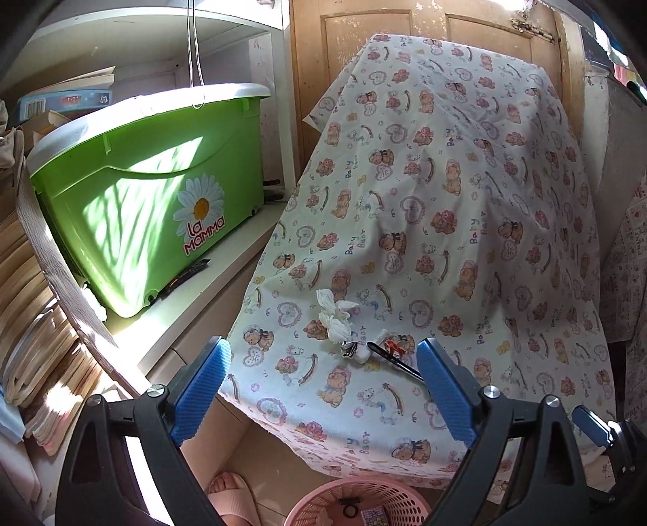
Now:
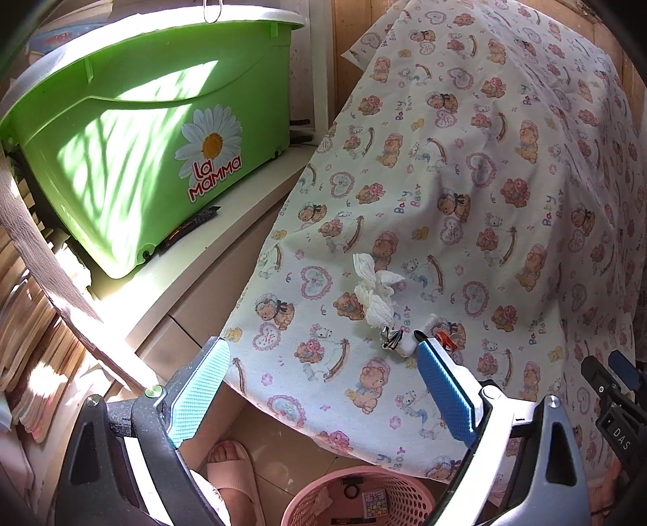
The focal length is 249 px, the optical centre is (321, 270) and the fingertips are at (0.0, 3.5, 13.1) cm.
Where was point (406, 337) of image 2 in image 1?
[361, 347]
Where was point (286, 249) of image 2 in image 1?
[264, 291]
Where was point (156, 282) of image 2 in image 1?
[161, 320]
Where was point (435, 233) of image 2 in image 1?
[380, 266]
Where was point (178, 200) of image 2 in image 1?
[176, 254]
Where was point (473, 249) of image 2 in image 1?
[413, 274]
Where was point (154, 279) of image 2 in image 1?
[159, 317]
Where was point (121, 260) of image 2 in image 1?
[132, 302]
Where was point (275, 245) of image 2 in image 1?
[256, 288]
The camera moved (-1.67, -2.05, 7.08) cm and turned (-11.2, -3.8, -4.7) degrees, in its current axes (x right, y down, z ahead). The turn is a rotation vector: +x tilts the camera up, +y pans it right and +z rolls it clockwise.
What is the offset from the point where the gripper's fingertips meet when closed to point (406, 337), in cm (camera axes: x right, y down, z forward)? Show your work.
Same point in image 1: (361, 347)
Lens distortion: small
Without the rotation = (361, 347) rotated by (11.2, 3.8, 4.7) degrees = (372, 300)
Shift in y = 300 − 337 = -37 px
Pixels from centre = 300 − 270 = 30 px
Depth = (focal length × move down − pixels from centre × move ahead) ÷ shift = (249 × (-2.05) − 30 × 7.08) ÷ (-37) = (-510.45 − 212.4) ÷ (-37) = -722.85 ÷ (-37) = 19.5 cm
Right of the camera ≈ 7.1 cm
Down from the camera ≈ 5.6 cm
Offset = (right, down, depth) − fingertips = (7.1, 5.6, 19.5) − (0.0, 3.5, 13.1) = (7.1, 2.1, 6.4) cm
Between the fingers? no
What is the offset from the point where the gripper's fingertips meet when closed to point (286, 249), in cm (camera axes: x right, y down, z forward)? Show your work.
Same point in image 1: (264, 291)
Lens distortion: too large to triangulate
Depth ≈ 26.2 cm
Right of the camera = (x − centre x) × depth ÷ focal length = (286 − 321) × 26.2 ÷ 249 = -3.7 cm
Down from the camera = (y − centre y) × depth ÷ focal length = (249 − 270) × 26.2 ÷ 249 = -2.2 cm
Offset = (right, down, depth) − fingertips = (-3.7, -2.2, 26.2) − (0.0, 3.5, 13.1) = (-3.7, -5.7, 13.1) cm
Between the fingers? no
